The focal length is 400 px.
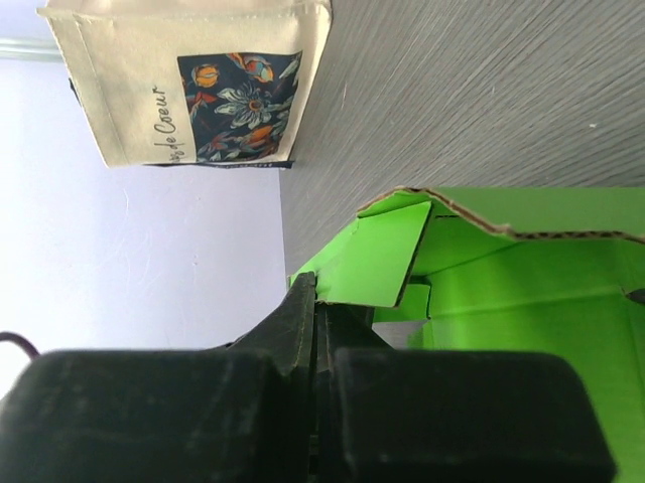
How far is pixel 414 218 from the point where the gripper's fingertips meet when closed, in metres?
0.07

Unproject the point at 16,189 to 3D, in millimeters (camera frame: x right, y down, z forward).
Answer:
(-558, -93, 709)

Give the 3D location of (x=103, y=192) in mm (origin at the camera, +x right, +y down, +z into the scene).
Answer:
(-418, -92, 742)

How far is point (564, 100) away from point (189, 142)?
16.59 inches

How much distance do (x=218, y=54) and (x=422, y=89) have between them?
10.72 inches

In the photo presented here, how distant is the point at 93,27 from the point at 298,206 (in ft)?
1.05

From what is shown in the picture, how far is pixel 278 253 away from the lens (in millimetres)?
796

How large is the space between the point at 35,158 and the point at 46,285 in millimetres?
238

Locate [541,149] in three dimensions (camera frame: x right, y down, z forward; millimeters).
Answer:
(78, -33, 140)

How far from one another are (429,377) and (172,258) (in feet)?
2.55

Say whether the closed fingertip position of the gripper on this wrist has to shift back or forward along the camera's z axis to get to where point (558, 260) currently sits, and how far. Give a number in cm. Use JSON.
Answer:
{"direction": "back", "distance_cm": 2.0}

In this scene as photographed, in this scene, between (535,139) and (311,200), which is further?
(311,200)

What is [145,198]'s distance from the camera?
0.76 meters

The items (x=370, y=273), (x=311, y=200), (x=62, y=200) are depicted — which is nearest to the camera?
(x=370, y=273)

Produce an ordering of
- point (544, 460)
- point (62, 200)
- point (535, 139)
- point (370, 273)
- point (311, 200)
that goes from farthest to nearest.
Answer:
1. point (62, 200)
2. point (311, 200)
3. point (535, 139)
4. point (370, 273)
5. point (544, 460)

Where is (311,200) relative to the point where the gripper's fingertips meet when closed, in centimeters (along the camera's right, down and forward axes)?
(-1.3, -6.9, 35.1)

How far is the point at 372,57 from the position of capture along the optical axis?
0.950 feet

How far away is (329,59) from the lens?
399mm

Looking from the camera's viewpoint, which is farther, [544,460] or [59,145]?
[59,145]

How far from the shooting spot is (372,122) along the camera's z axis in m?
0.29

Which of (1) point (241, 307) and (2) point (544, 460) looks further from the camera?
(1) point (241, 307)

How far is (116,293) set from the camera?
71.7cm

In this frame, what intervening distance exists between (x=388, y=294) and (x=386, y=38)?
23.1cm

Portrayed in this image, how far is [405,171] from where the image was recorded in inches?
9.66

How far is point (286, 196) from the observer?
2.235 ft

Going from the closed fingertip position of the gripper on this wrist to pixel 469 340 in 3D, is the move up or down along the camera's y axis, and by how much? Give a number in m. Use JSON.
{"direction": "down", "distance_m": 0.027}

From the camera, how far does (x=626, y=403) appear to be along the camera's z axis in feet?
0.36
